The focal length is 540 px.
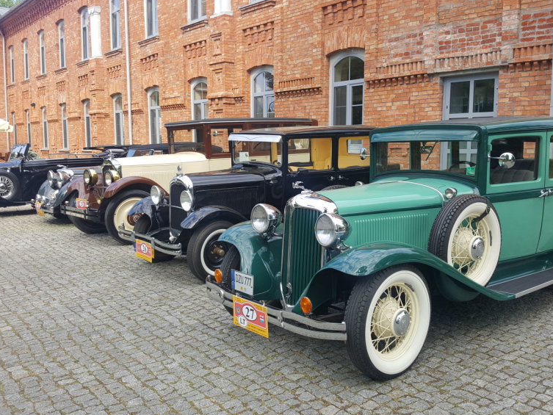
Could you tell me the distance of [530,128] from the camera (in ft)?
15.2

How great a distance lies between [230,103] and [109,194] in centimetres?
607

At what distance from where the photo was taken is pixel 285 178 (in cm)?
656

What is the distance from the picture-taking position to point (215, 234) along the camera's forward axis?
5.98 meters

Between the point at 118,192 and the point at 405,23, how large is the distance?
5543 millimetres

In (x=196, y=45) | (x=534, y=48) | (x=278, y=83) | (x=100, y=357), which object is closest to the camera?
(x=100, y=357)

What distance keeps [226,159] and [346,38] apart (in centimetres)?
364

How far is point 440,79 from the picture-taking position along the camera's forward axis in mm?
8848

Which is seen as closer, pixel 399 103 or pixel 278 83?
pixel 399 103

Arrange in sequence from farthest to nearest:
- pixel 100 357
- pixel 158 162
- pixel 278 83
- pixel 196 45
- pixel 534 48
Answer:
pixel 196 45 → pixel 278 83 → pixel 158 162 → pixel 534 48 → pixel 100 357

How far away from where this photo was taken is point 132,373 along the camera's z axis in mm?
3763

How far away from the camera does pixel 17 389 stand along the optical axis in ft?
11.7

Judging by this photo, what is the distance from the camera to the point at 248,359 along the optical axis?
3957 mm

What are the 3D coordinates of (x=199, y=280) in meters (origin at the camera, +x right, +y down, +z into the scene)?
(-0.87, 0.83, 6.16)

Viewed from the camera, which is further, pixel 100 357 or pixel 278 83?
pixel 278 83

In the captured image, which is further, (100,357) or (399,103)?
(399,103)

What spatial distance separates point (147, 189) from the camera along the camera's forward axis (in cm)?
866

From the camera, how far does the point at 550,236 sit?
4.88 meters

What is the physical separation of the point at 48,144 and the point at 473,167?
2495cm

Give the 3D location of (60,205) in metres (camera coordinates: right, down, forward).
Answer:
(-3.70, -0.04, 9.42)

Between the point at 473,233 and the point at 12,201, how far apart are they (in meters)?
10.1

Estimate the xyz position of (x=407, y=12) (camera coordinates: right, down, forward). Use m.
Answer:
(2.25, -3.34, 9.27)

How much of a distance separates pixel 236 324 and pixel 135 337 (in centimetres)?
104
